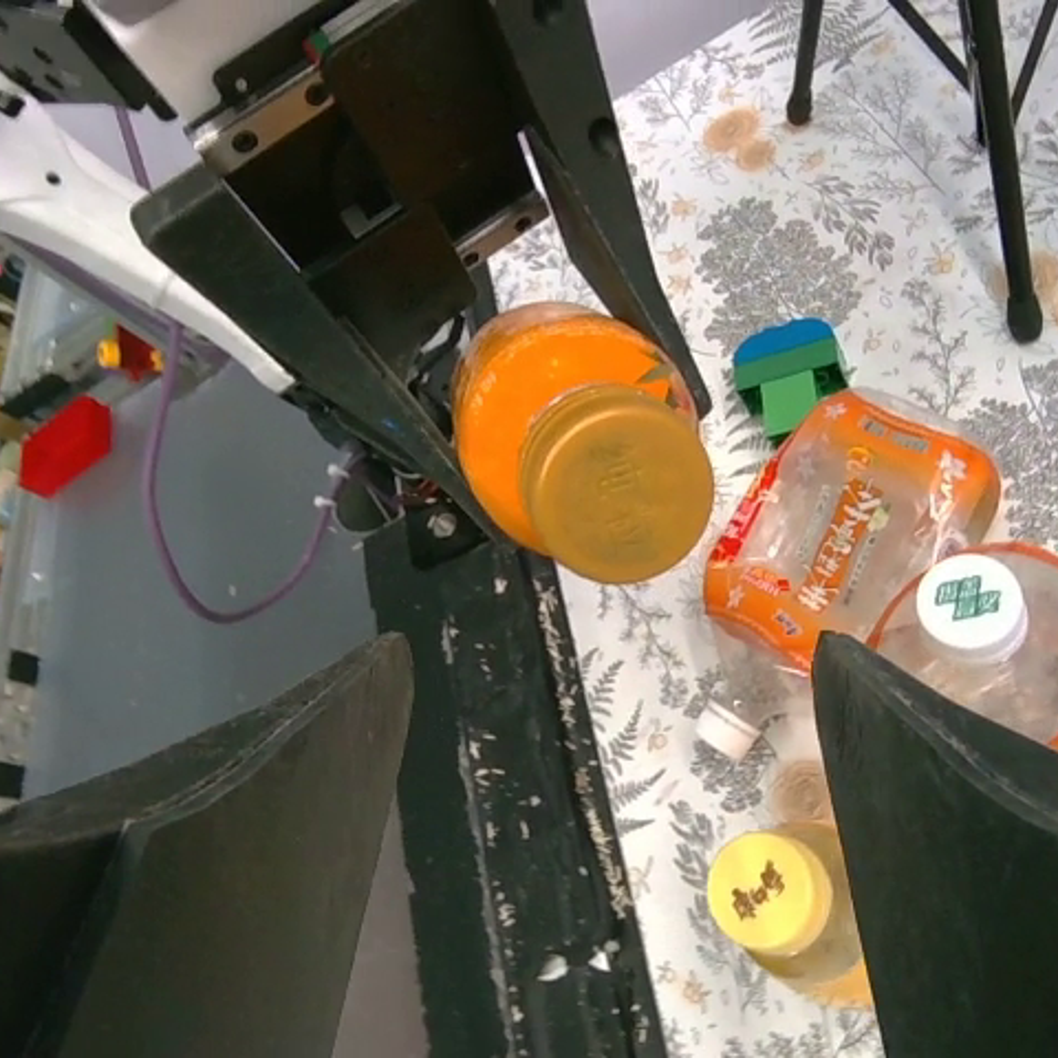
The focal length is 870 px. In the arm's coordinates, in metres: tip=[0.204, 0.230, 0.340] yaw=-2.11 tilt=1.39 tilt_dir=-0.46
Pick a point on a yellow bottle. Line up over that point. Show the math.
Yellow bottle: at (779, 882)
Going straight down, the gripper lands at: (910, 877)
Offset right in the picture ≈ -0.003 m
Offset up in the picture ≈ -0.026 m
Picture right, in the arm's axes = (cos(yaw), sin(yaw)) = (cos(-2.11), sin(-2.11)) = (-0.513, -0.858)
Picture up, in the arm's axes = (-sin(yaw), cos(yaw)) = (0.858, -0.513)
Move = offset right * picture right + offset up * picture up = -0.003 * (-0.513, -0.858) + (-0.026) * (0.858, -0.513) = (-0.021, 0.016) m
Goal = tip + move = (0.204, 0.230) + (-0.021, 0.016) = (0.183, 0.246) m
Length of the move = sqrt((-0.021)^2 + 0.016^2) = 0.026 m
Lined up before moving (within 0.02 m)? 0.026 >= 0.02, so no
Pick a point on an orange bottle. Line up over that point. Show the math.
Orange bottle: at (583, 457)
Going straight down, the gripper lands at: (910, 877)
Offset right in the picture ≈ -0.008 m
Offset up in the picture ≈ 0.043 m
Picture right, in the arm's axes = (cos(yaw), sin(yaw)) = (cos(-2.11), sin(-2.11)) = (-0.513, -0.858)
Picture up, in the arm's axes = (-sin(yaw), cos(yaw)) = (0.858, -0.513)
Move = offset right * picture right + offset up * picture up = -0.008 * (-0.513, -0.858) + 0.043 * (0.858, -0.513) = (0.041, -0.015) m
Goal = tip + move = (0.204, 0.230) + (0.041, -0.015) = (0.245, 0.215) m
Length of the move = sqrt(0.041^2 + (-0.015)^2) = 0.044 m
Lined up before moving (within 0.02 m)? 0.044 >= 0.02, so no
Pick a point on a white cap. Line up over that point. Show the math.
White cap: at (968, 605)
Going straight down, the gripper lands at: (910, 877)
Offset right in the picture ≈ 0.055 m
Offset up in the picture ≈ 0.047 m
Picture right, in the arm's axes = (cos(yaw), sin(yaw)) = (cos(-2.11), sin(-2.11)) = (-0.513, -0.858)
Picture up, in the arm's axes = (-sin(yaw), cos(yaw)) = (0.858, -0.513)
Move = offset right * picture right + offset up * picture up = 0.055 * (-0.513, -0.858) + 0.047 * (0.858, -0.513) = (0.012, -0.071) m
Goal = tip + move = (0.204, 0.230) + (0.012, -0.071) = (0.216, 0.159) m
Length of the move = sqrt(0.012^2 + (-0.071)^2) = 0.072 m
Lined up before moving (within 0.02 m)? 0.072 >= 0.02, so no
